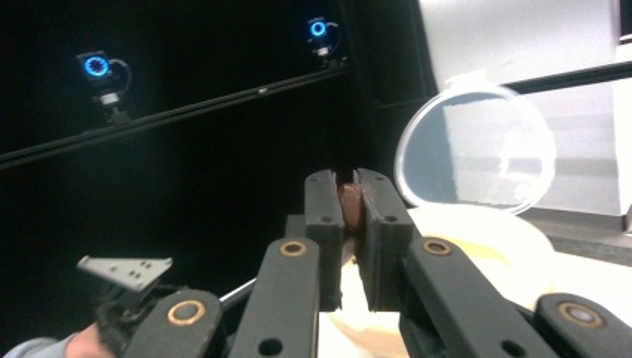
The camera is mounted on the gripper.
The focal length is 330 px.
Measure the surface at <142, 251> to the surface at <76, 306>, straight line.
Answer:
0.25 m.
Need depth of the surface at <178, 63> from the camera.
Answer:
1.14 m.
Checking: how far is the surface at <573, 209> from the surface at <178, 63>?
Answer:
1.97 m.
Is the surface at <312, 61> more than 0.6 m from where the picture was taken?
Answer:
Yes.
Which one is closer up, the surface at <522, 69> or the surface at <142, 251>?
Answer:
The surface at <142, 251>.
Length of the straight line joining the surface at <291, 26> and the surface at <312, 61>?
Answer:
0.17 m.
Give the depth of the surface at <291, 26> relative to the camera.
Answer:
1.38 m.
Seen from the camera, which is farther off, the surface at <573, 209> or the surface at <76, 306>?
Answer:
The surface at <573, 209>.
